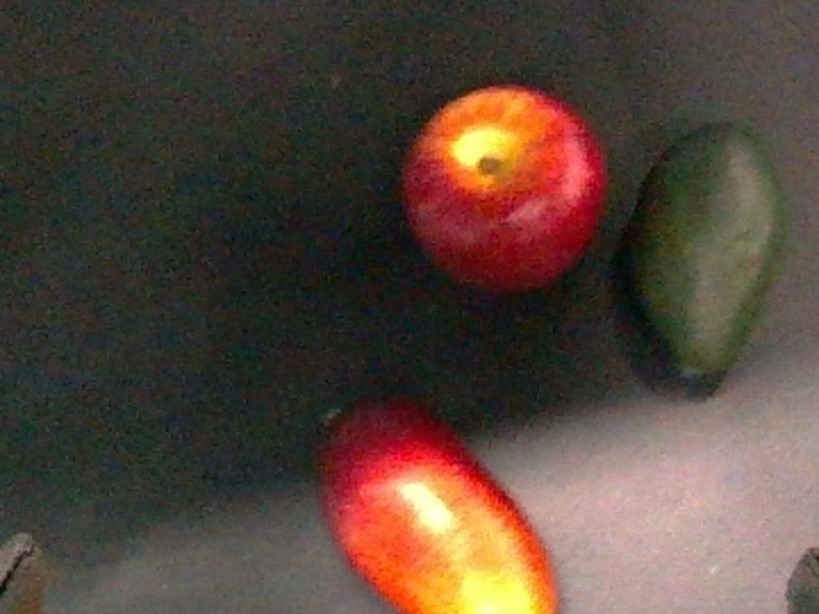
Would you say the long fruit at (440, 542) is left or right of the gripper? right
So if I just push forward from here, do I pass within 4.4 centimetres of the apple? nope
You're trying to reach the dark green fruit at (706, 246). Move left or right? right
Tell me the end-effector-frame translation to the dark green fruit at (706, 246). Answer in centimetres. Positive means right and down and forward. [12.7, 5.8, 24.0]
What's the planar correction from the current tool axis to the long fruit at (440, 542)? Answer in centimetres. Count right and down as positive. [2.7, 15.1]
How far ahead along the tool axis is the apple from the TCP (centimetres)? 25.8
